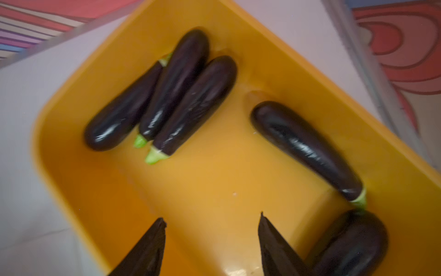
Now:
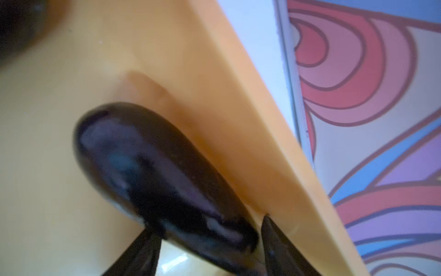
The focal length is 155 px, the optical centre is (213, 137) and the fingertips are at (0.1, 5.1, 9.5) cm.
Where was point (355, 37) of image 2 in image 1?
[428, 21]
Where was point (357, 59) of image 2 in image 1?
[435, 36]
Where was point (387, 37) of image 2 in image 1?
out of view
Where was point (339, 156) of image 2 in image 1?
out of view
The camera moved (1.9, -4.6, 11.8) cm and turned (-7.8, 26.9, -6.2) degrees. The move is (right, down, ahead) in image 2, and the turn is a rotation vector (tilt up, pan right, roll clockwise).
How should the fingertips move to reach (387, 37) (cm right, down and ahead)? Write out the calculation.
Match in image 1: out of view, so can't triangulate
Depth ≈ 13.7 cm
Right of the camera ≈ 15.5 cm
Down from the camera ≈ -8.2 cm
From the fingertips = (right, down, depth) − fingertips = (15.5, -8.2, 13.7) − (0.1, 5.1, 9.5) = (15.4, -13.3, 4.2) cm
Between the fingers? no
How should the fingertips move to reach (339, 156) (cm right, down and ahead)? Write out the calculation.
Match in image 1: out of view, so can't triangulate
Depth ≈ 20.1 cm
Right of the camera ≈ 16.5 cm
Down from the camera ≈ 2.3 cm
From the fingertips = (right, down, depth) − fingertips = (16.5, 2.3, 20.1) − (0.1, 5.1, 9.5) = (16.4, -2.8, 10.6) cm
Between the fingers? no
